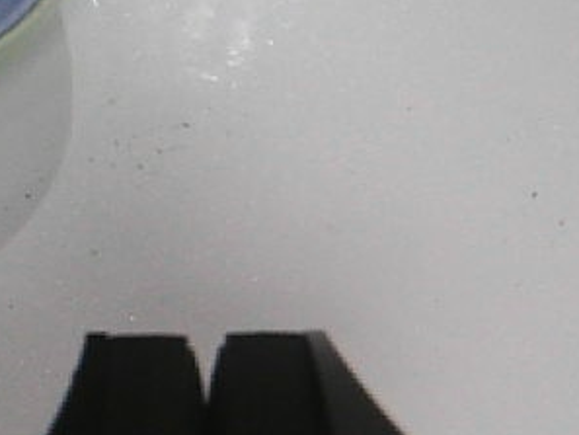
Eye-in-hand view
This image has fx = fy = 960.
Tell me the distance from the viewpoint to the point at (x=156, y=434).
about 0.091 meters
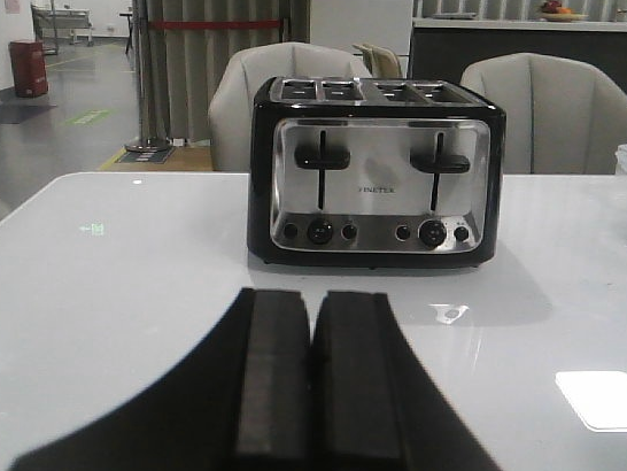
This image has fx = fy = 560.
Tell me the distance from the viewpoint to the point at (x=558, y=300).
about 0.557 meters
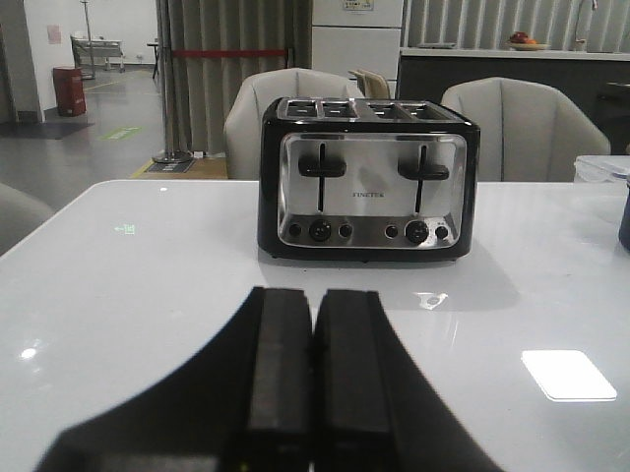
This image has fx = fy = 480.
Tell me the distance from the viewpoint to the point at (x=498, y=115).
about 1.467 meters
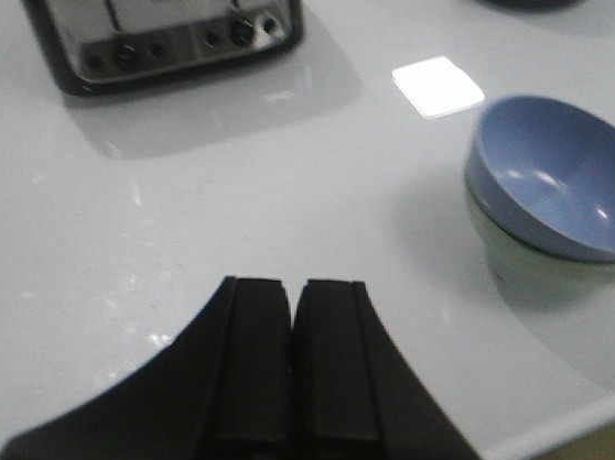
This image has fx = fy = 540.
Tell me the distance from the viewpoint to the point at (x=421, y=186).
about 0.453 meters
